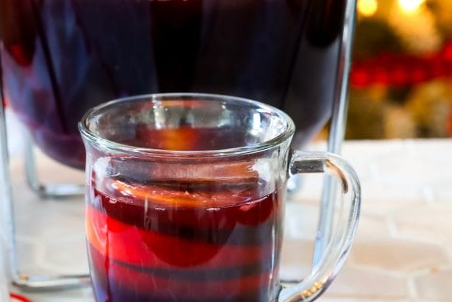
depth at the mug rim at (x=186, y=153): 23.8 inches
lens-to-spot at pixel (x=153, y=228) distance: 24.3 inches
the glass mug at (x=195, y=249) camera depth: 24.4 inches
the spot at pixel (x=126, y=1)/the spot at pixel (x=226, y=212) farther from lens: the spot at pixel (x=126, y=1)
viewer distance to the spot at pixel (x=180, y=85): 29.6 inches
